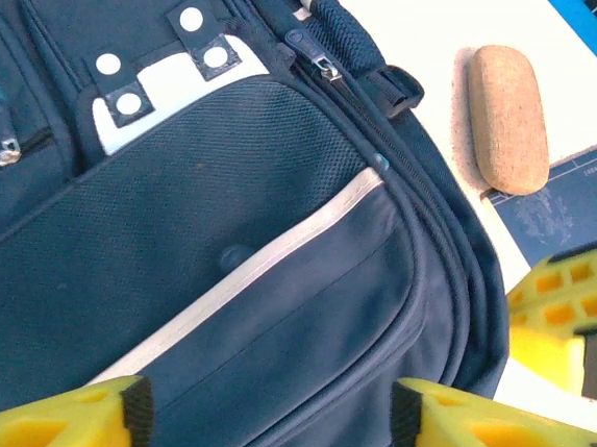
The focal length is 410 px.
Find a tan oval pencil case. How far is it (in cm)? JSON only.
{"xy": [506, 118], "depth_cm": 36.3}
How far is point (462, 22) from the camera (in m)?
0.432
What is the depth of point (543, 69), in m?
0.439
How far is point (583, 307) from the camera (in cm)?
15.8
